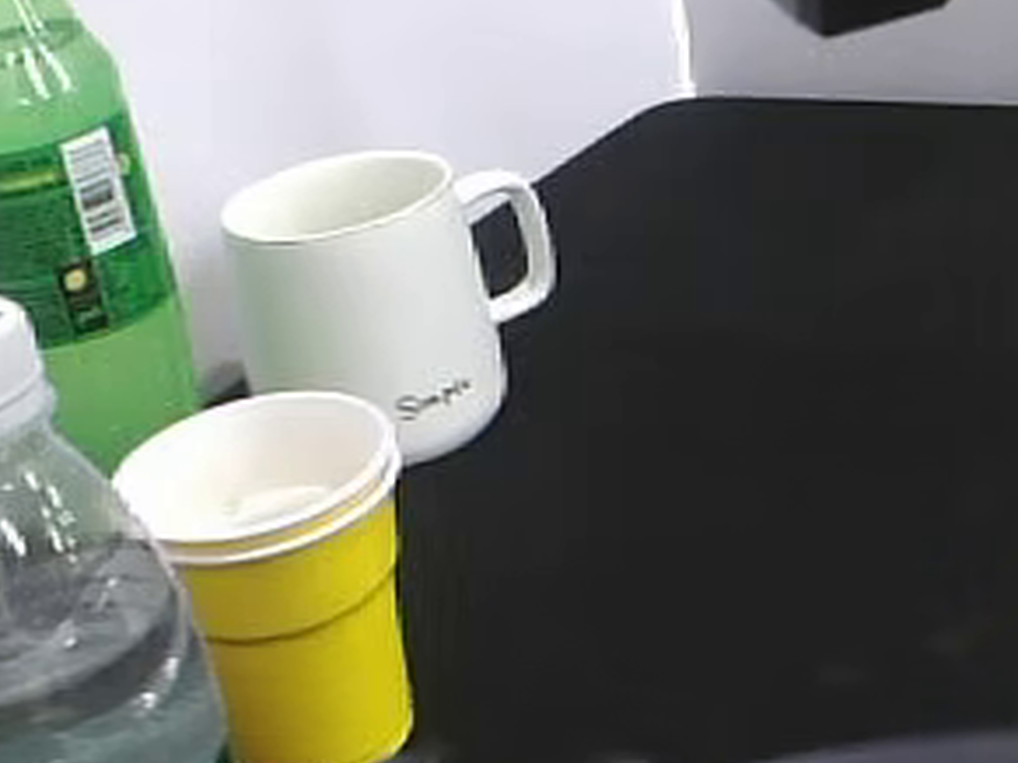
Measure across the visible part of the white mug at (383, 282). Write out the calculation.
Physical size: about 10.8 cm
Opposite edges: (224, 210), (498, 335)
Size in the image = sqrt((498 - 224)^2 + (335 - 210)^2) = 301 px
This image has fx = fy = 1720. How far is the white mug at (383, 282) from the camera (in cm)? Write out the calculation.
Distance from the camera = focal length * physical size / size in the image = 1720 * 10.8 / 301 = 61.7 cm
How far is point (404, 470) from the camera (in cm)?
59.2
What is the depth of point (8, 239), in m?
0.494
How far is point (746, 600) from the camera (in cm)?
47.9
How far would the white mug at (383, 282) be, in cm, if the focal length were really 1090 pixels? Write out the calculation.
Distance from the camera = focal length * physical size / size in the image = 1090 * 10.8 / 301 = 39.1 cm
